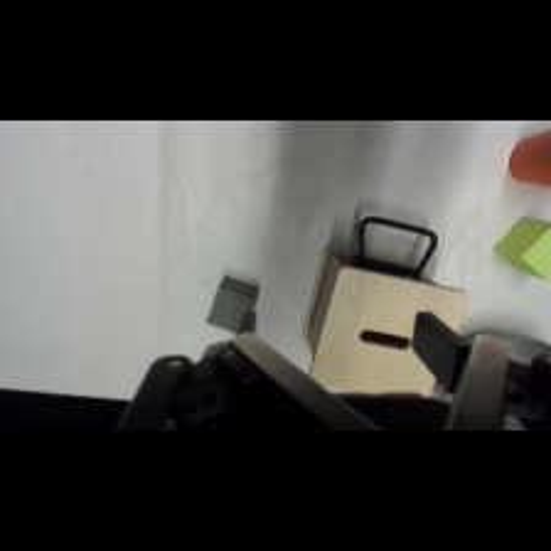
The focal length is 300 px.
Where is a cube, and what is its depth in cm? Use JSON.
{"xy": [232, 303], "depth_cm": 40.3}
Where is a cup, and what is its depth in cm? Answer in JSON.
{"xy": [535, 158], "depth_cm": 36.1}
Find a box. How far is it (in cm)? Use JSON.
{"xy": [375, 323], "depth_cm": 34.9}
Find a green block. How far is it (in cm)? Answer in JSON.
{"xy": [530, 247], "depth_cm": 38.2}
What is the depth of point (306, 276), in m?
0.448
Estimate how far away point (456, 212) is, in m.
0.421
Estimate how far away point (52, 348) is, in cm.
48.5
